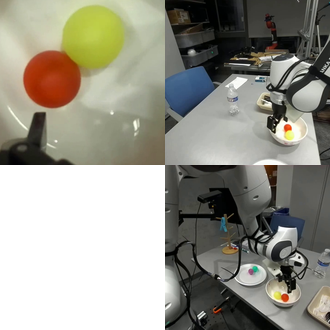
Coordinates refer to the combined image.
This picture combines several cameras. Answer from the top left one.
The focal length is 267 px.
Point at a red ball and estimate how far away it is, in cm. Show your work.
Pixel: (52, 79)
Edge pixels: (31, 59), (72, 100)
Span in pixels = √((72 − 31)² + (100 − 59)²) = 58 px
Real span ≈ 4.0 cm
Distance from the camera = focal length × real span / span in pixels = 267 × 4.0 / 58 = 18.4 cm
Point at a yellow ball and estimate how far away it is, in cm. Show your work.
Pixel: (93, 37)
Edge pixels: (75, 63), (111, 10)
Span in pixels = √((111 − 75)² + (63 − 10)²) = 64 px
Real span ≈ 4.1 cm
Distance from the camera = focal length × real span / span in pixels = 267 × 4.1 / 64 = 17.1 cm
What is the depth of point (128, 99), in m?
0.210
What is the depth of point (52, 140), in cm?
21.5
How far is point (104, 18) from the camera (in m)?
0.170
